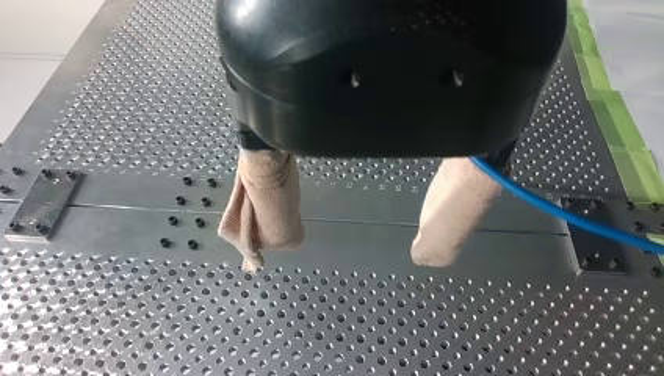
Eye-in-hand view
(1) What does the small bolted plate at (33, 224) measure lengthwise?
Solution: It comes to about 0.098 m.
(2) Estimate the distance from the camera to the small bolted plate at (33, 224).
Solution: Maybe 0.531 m.
